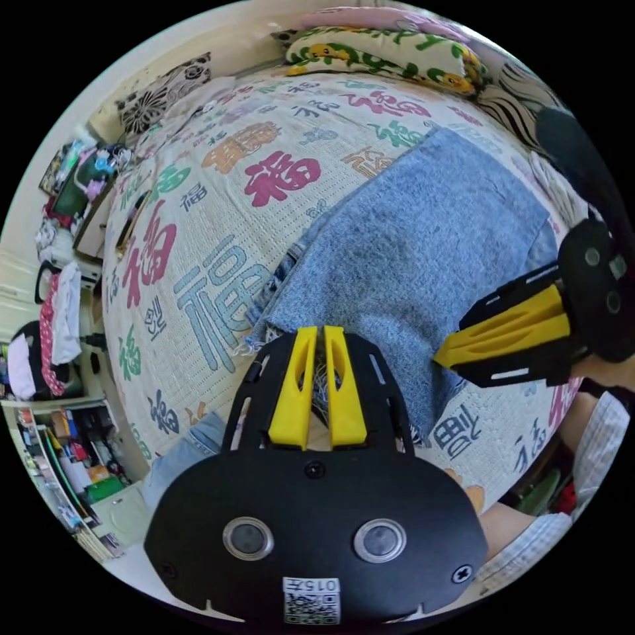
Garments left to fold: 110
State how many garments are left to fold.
110 garments
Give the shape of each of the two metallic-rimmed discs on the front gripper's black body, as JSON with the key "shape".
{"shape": "round"}
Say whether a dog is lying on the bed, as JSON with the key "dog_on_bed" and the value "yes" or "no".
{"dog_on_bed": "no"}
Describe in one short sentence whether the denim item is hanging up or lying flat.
The denim item is lying flat on the bed.
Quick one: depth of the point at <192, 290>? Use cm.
23.2 centimetres
